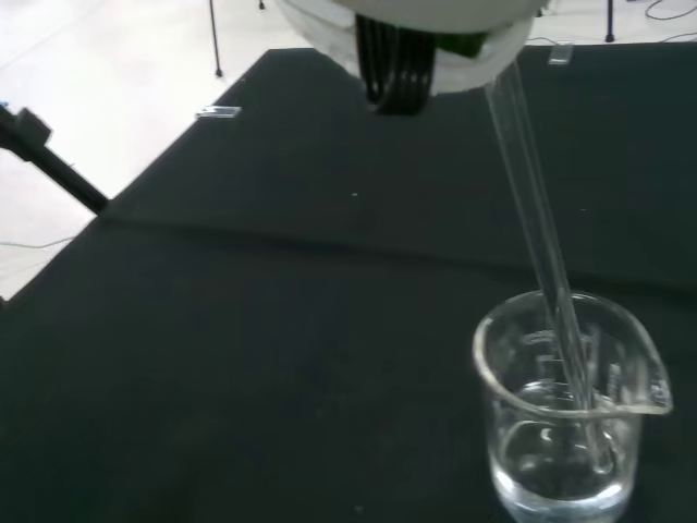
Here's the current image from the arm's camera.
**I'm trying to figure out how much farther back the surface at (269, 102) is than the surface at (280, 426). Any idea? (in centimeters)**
32 cm.

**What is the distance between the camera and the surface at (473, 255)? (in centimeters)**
47 cm.

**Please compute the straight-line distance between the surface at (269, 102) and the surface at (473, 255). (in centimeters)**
34 cm.

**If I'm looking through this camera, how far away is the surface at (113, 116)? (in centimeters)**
253 cm.

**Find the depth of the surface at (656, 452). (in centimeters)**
33 cm.

